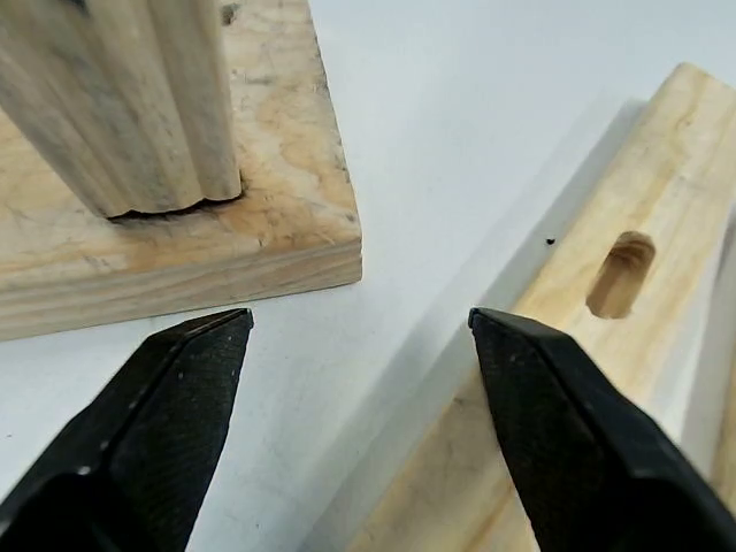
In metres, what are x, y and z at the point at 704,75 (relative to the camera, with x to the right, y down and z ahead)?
(0.150, -0.098, 0.149)

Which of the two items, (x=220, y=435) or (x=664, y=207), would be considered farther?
(x=664, y=207)

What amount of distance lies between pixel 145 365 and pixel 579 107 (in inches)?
8.20

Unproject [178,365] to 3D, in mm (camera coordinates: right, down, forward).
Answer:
(-34, 12, 65)

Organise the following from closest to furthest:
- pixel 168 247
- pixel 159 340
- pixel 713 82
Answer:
pixel 159 340 < pixel 168 247 < pixel 713 82

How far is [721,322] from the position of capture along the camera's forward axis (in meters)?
0.12

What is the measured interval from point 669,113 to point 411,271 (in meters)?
0.12

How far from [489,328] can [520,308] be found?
26 mm

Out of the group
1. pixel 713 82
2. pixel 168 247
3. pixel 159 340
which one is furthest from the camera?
pixel 713 82

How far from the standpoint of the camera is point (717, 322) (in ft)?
0.40

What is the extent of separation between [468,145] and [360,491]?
0.15m

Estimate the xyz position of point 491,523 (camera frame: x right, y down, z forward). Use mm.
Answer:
(30, 53, 83)

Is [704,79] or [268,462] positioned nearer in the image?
[268,462]

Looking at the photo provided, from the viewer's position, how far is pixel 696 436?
107 millimetres

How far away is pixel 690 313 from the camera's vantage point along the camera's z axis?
12.3 centimetres

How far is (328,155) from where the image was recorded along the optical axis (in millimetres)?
118

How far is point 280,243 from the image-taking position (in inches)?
4.14

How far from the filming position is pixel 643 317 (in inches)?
4.12

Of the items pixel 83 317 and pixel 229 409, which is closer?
pixel 229 409

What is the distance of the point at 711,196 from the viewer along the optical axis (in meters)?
0.12

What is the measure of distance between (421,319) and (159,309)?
90mm

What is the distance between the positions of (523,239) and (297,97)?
10.3 cm

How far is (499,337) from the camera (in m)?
0.08
